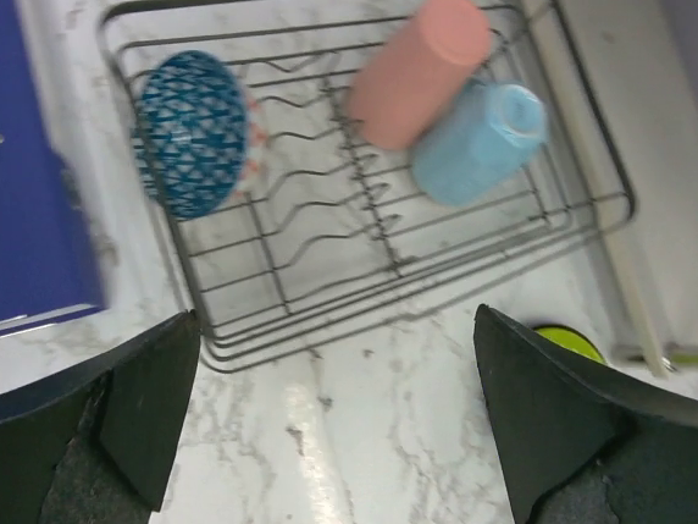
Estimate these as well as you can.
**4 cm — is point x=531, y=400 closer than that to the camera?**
No

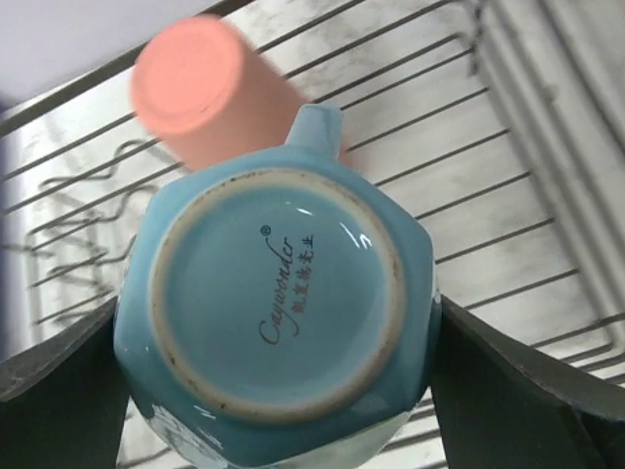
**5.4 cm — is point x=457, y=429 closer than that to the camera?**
No

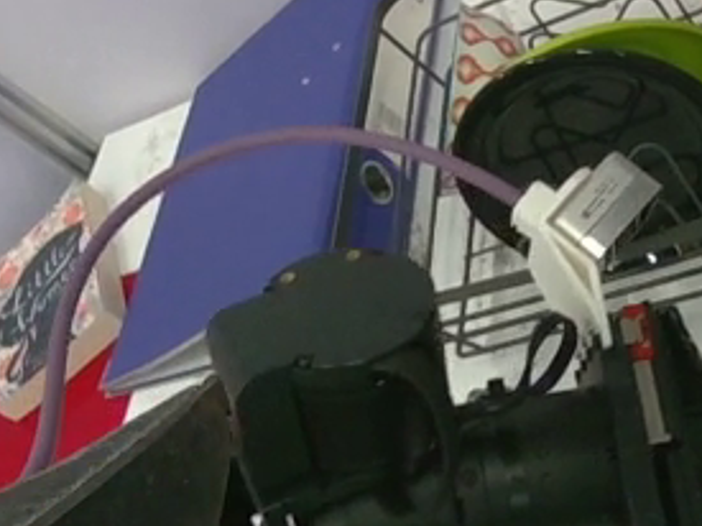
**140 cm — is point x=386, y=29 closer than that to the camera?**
Yes

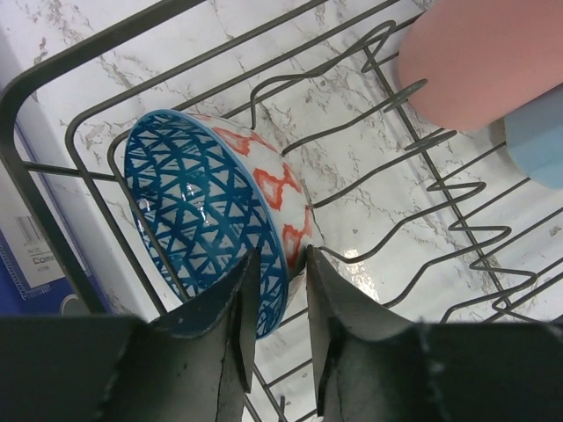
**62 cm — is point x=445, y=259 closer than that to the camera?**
Yes

